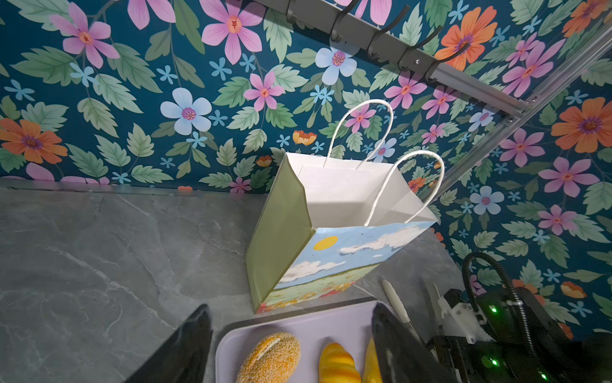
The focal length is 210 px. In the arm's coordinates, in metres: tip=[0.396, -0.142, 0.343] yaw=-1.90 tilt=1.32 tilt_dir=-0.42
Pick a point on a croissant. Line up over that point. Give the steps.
Croissant: pixel (336, 363)
Going straight down, the gripper lands: below the picture
Offset right in the picture ≈ 0.186 m
Offset up in the picture ≈ 0.050 m
Picture right, in the arm's axes = (cos(yaw), sin(yaw)) = (cos(-1.90), sin(-1.90)) = (-0.323, -0.946)
Picture up, in the arm's axes = (-sin(yaw), cos(yaw)) = (0.946, -0.323)
Move = offset right × picture right + offset up × picture up = 0.186 × (-0.323, -0.946) + 0.050 × (0.946, -0.323) = (-0.013, -0.192) m
Target = tip + move = (0.396, -0.142) + (-0.013, -0.192) = (0.383, -0.334) m
Distance to move = √((-0.013)² + (-0.192)²) = 0.192 m
Already lined up (within 0.02 m)? 0.192 ≥ 0.02, so no
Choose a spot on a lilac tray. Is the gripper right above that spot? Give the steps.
Lilac tray: pixel (343, 325)
Going straight down, the gripper lands: below the picture
Offset right in the picture ≈ 0.231 m
Offset up in the picture ≈ 0.120 m
Picture right, in the arm's axes = (cos(yaw), sin(yaw)) = (cos(-1.90), sin(-1.90)) = (-0.323, -0.946)
Picture up, in the arm's axes = (-sin(yaw), cos(yaw)) = (0.946, -0.323)
Move = offset right × picture right + offset up × picture up = 0.231 × (-0.323, -0.946) + 0.120 × (0.946, -0.323) = (0.039, -0.257) m
Target = tip + move = (0.396, -0.142) + (0.039, -0.257) = (0.435, -0.399) m
Distance to move = √(0.039² + (-0.257)²) = 0.260 m
Lined up (within 0.02 m)? 0.260 ≥ 0.02, so no
